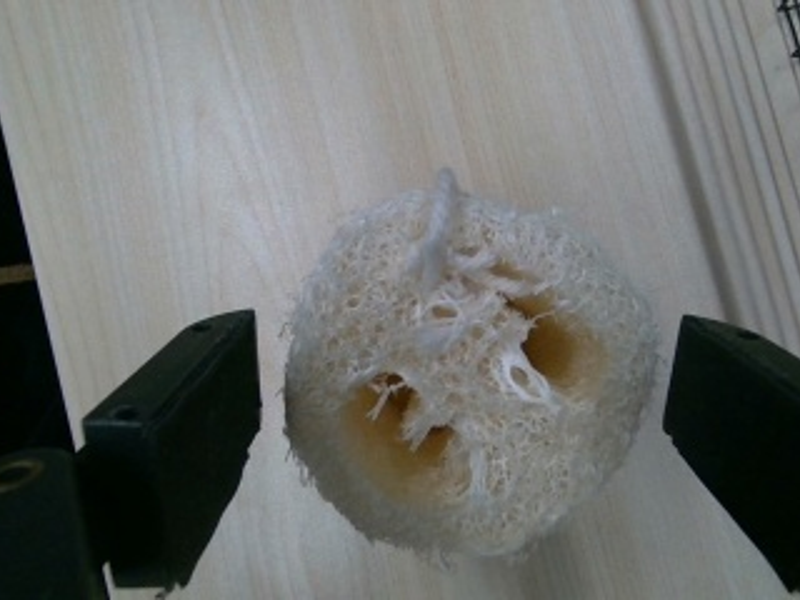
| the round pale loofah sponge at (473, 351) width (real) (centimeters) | 6.0 |
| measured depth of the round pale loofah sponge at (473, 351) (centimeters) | 8.8 |
